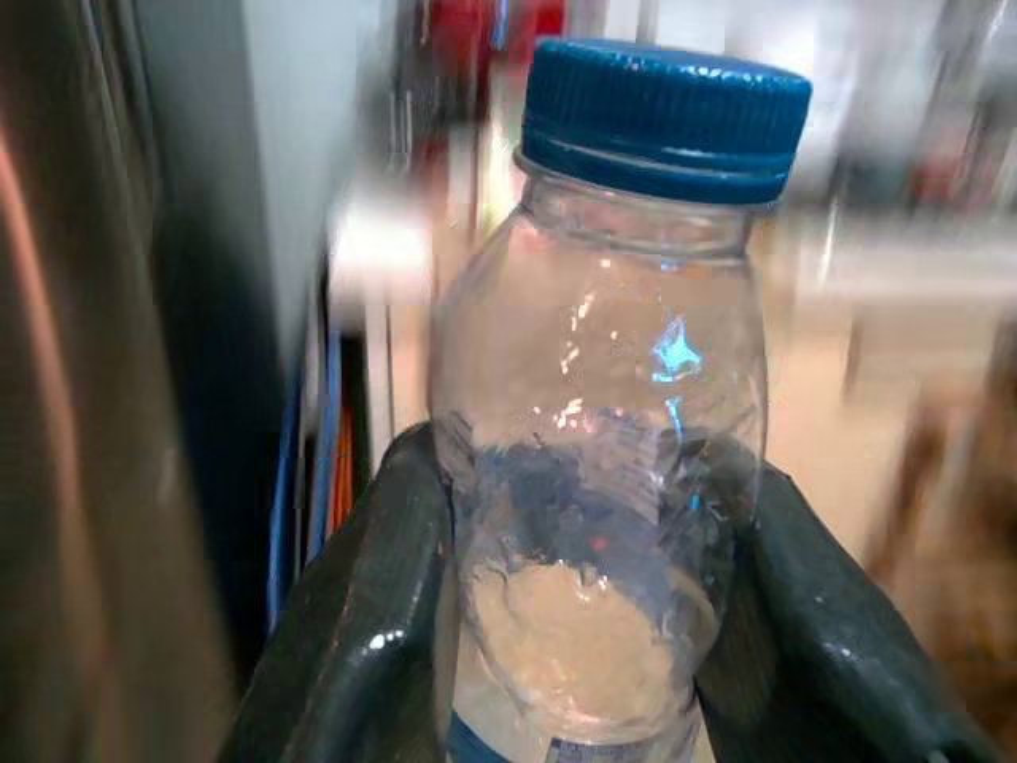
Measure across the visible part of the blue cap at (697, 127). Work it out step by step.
Actual size ≈ 2.8 cm
Endpoints: (527, 102), (797, 142)
Size in the image = √((797 - 527)² + (142 - 102)²) = 273 px
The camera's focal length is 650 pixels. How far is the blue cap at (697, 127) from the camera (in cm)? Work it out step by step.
Distance from the camera = focal length · actual size / size in the image = 650 · 2.8 / 273 = 6.7 cm
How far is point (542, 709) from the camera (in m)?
0.083
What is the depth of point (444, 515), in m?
0.073
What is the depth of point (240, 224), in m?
0.759
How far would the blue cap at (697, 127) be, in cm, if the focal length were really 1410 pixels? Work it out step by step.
Distance from the camera = focal length · actual size / size in the image = 1410 · 2.8 / 273 = 14.5 cm
